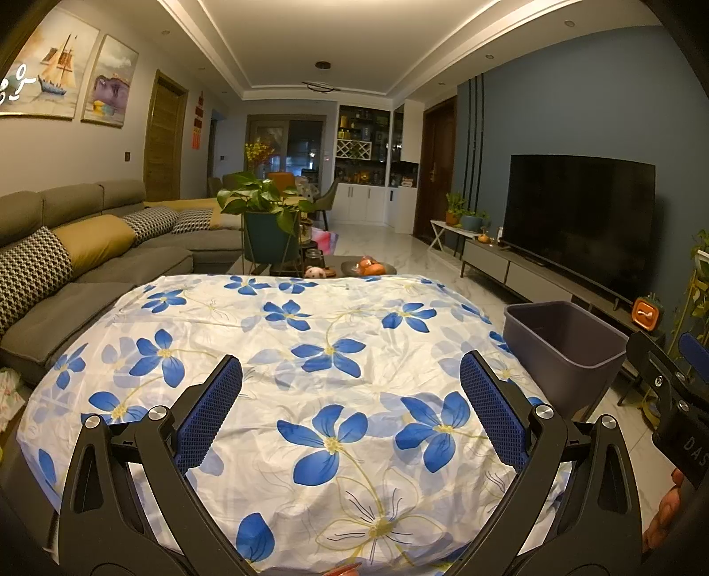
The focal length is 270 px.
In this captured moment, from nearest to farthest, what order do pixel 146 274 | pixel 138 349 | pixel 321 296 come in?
pixel 138 349 < pixel 321 296 < pixel 146 274

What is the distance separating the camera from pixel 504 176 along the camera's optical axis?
7.267 ft

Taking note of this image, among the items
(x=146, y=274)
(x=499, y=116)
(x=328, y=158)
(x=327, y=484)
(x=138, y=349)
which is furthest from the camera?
(x=328, y=158)

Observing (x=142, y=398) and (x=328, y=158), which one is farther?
(x=328, y=158)

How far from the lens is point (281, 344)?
0.326 metres

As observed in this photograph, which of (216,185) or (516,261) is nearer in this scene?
(516,261)

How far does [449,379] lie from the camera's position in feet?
0.888

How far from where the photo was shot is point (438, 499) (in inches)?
6.15

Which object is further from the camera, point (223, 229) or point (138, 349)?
point (223, 229)

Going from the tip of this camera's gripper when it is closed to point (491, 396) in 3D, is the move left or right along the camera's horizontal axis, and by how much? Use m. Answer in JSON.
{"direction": "right", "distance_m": 0.049}

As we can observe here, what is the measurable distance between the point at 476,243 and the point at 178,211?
8.767ft

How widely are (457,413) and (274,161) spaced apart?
506.2cm

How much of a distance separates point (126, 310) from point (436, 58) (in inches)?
147.92

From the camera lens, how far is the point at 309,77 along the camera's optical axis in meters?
3.346

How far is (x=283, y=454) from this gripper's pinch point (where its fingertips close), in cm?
13.9

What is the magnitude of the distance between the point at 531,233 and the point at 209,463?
231.3 centimetres

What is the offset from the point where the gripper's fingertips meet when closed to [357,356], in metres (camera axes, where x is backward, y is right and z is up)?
(-0.186, 0.007, -0.052)

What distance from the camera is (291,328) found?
0.362m

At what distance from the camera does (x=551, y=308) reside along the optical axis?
462mm

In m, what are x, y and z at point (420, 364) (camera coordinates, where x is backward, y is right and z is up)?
(-0.299, 0.080, -0.094)

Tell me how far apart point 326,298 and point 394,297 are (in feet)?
0.389

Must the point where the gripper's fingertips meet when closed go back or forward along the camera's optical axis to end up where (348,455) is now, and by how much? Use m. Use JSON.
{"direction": "forward", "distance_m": 0.065}

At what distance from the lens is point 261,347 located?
0.317 meters

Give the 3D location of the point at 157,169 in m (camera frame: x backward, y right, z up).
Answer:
(-2.220, -2.155, 1.273)

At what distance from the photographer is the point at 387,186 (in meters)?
4.684

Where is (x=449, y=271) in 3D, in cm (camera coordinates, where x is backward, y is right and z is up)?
(-262.4, 99.6, 12.3)

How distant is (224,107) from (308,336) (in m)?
5.096
